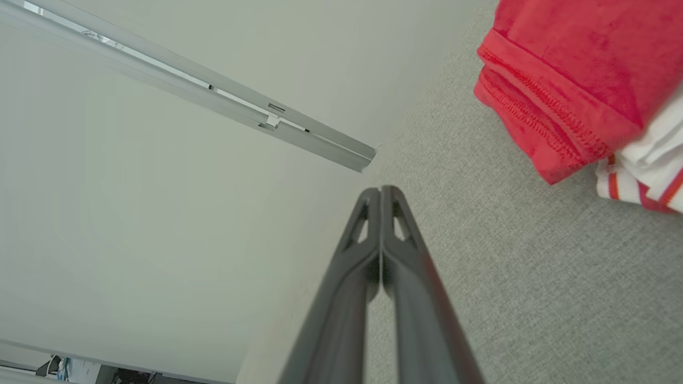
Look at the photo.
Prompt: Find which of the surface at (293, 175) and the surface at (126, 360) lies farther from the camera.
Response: Between the surface at (126, 360) and the surface at (293, 175), the one that lies farther from the camera is the surface at (126, 360).

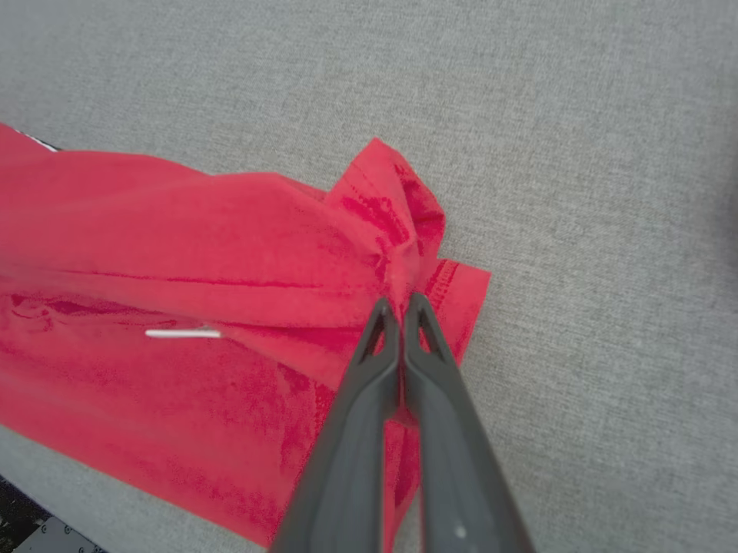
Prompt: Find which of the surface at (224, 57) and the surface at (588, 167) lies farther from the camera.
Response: Between the surface at (588, 167) and the surface at (224, 57), the one that lies farther from the camera is the surface at (224, 57).

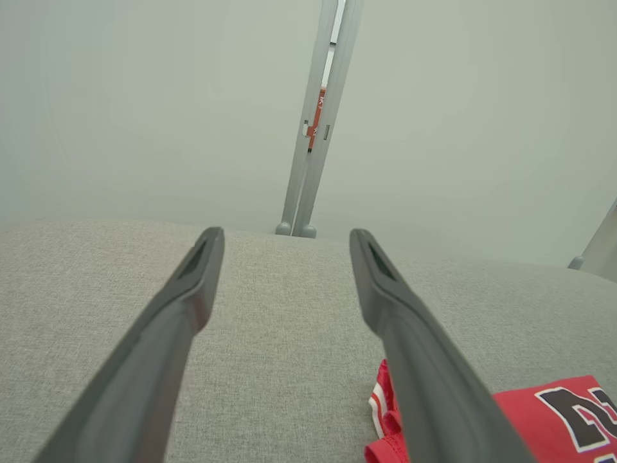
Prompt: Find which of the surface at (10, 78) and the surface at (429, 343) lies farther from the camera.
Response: Between the surface at (429, 343) and the surface at (10, 78), the one that lies farther from the camera is the surface at (10, 78).

